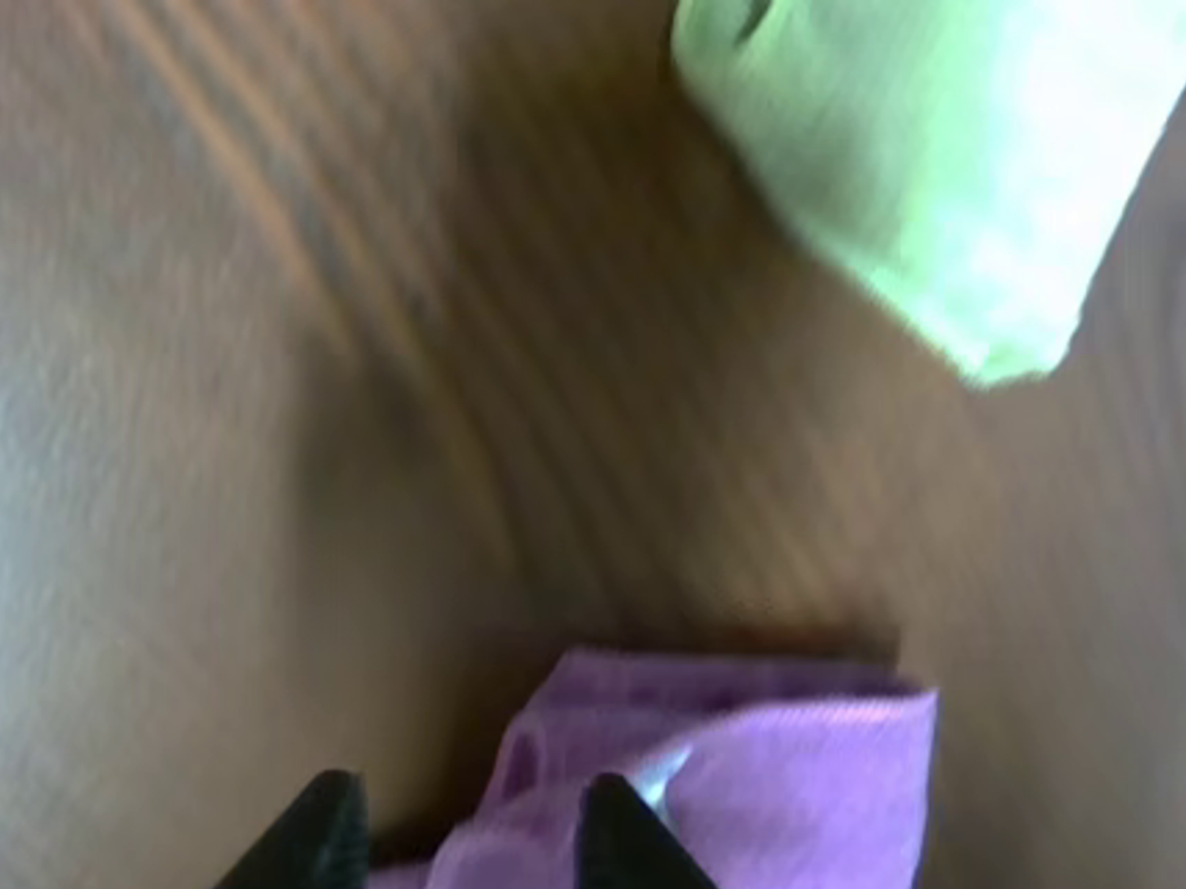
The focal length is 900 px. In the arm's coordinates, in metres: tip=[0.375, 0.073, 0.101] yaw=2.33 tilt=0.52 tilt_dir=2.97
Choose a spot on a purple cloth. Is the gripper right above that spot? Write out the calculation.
Purple cloth: at (768, 749)
Where the gripper would land: (246, 581)
Gap right in the picture ≈ 0.113 m
Gap up in the picture ≈ -0.042 m
Picture right, in the arm's axes = (cos(yaw), sin(yaw)) = (cos(2.33), sin(2.33)) = (-0.688, 0.725)
Picture up, in the arm's axes = (-sin(yaw), cos(yaw)) = (-0.725, -0.688)
Move = gap right · picture right + gap up · picture up = 0.113 · (-0.688, 0.725) + (-0.042) · (-0.725, -0.688) = (-0.047, 0.111) m
Goal = tip + move = (0.375, 0.073) + (-0.047, 0.111) = (0.328, 0.184) m
Distance to move = √((-0.047)² + 0.111²) = 0.121 m
Lined up (within 0.02 m)? 0.121 ≥ 0.02, so no
